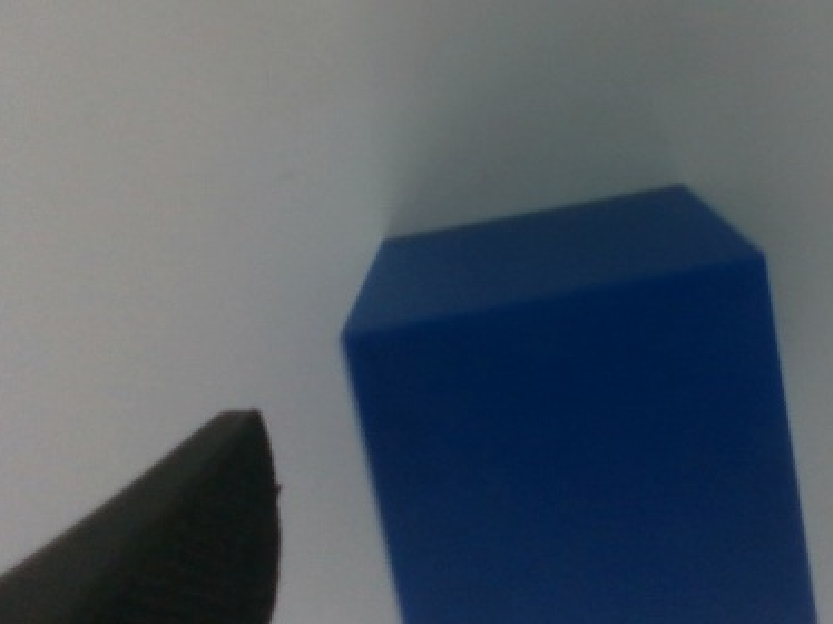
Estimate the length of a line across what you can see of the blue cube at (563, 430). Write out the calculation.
Actual size ≈ 5.9 cm
Endpoints: (368, 458), (785, 399)
Apparent size = √((785 - 368)² + (458 - 399)²) = 421 px
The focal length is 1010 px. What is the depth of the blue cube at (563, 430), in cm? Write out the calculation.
Depth = focal length · actual size / apparent size = 1010 · 5.9 / 421 = 14.2 cm
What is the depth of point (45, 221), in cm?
17.6
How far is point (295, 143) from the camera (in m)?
0.17
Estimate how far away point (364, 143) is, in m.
0.17
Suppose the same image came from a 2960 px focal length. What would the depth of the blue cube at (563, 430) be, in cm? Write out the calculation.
Depth = focal length · actual size / apparent size = 2960 · 5.9 / 421 = 41.5 cm
